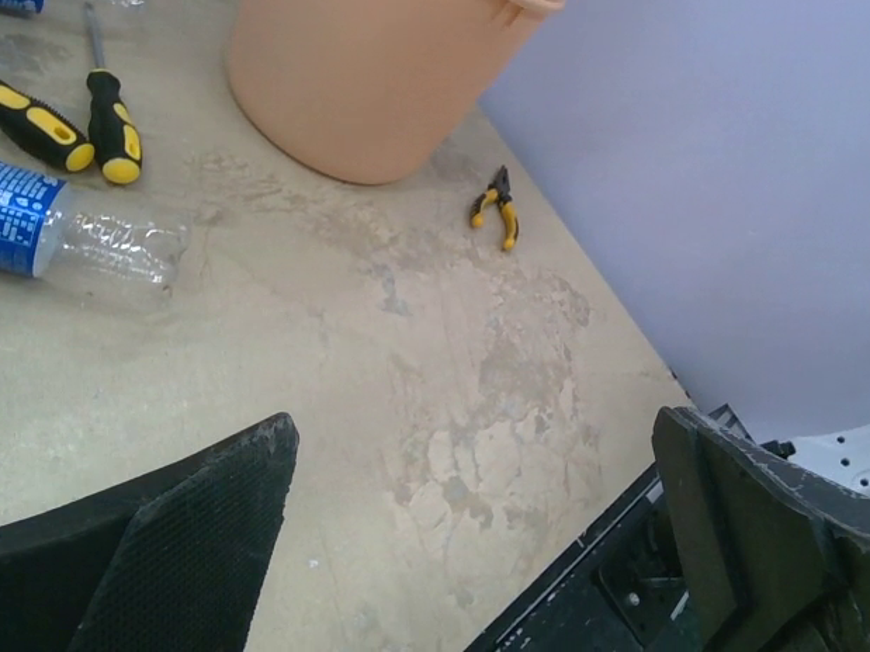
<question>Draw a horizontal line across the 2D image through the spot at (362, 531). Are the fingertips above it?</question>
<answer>yes</answer>
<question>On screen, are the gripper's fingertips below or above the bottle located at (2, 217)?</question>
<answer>below</answer>
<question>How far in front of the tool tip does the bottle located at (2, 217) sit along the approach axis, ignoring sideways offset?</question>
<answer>around 15.7cm</answer>
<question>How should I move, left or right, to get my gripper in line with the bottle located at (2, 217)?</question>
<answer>left</answer>
